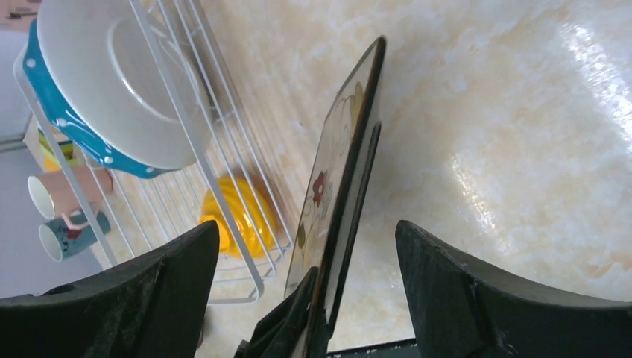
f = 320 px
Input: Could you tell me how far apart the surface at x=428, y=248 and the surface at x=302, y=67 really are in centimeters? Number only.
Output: 30.6
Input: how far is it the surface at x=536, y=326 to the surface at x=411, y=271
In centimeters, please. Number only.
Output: 7.0
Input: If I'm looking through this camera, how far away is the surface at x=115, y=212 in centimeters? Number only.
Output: 68.6
